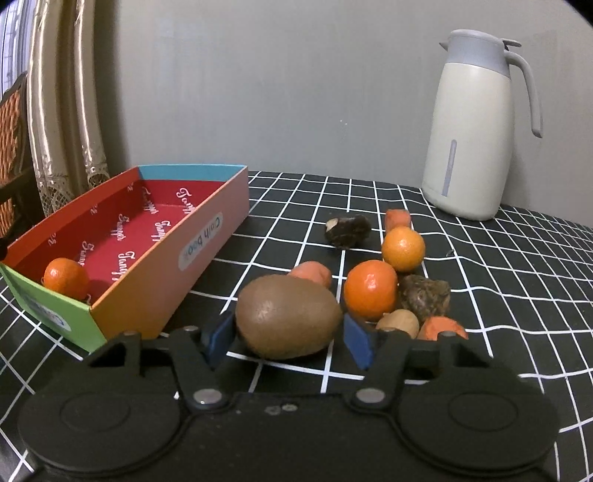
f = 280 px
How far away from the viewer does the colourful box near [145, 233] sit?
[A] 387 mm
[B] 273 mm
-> B
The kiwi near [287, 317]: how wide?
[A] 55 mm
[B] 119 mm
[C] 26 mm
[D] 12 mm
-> A
